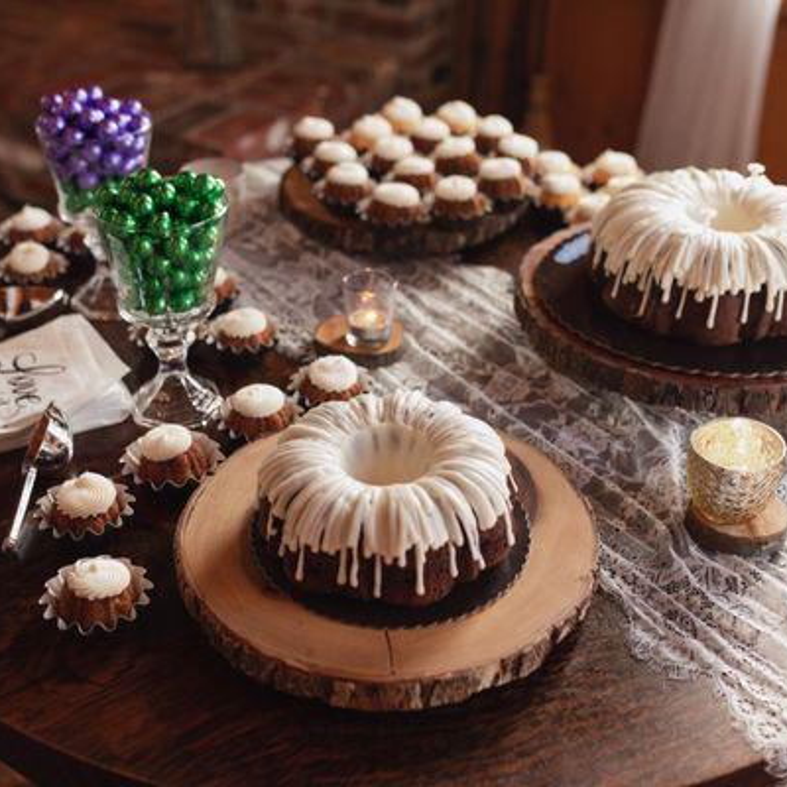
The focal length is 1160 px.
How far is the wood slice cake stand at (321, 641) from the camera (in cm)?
101.9
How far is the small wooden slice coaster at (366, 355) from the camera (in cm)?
151.8
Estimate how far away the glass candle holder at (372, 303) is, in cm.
151.8
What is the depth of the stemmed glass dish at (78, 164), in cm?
155.8
